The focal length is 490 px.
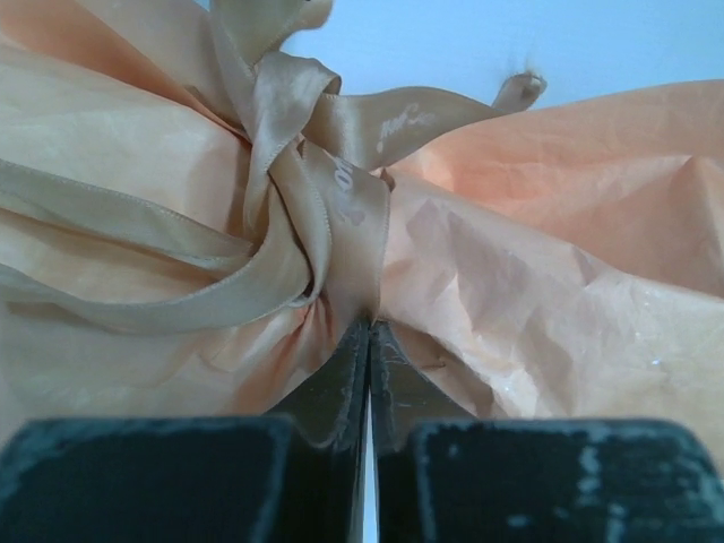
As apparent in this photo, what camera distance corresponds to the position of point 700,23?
0.220 m

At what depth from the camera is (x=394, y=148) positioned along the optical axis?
0.523 ft

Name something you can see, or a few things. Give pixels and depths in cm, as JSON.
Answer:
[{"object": "ribbon", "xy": [276, 226], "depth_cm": 13.1}]

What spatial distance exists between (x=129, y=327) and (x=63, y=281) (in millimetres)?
19

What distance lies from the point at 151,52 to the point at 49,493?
15.6 centimetres

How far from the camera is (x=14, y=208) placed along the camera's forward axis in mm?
122

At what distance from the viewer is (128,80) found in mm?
155

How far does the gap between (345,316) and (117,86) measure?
0.088 meters

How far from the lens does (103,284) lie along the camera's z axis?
126mm

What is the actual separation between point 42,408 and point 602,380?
0.498 ft

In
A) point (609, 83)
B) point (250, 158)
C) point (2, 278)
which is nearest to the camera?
point (2, 278)

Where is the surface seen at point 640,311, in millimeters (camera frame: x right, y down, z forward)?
(71, 10, 121)

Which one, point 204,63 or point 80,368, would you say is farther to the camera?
point 204,63

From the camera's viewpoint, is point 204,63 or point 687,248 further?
point 204,63

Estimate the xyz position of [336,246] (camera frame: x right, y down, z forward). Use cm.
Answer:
(-0.7, -0.7, 13.8)

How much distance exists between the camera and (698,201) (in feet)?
0.460

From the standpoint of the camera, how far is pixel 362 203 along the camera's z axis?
13.7 centimetres

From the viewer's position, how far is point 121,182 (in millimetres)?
128
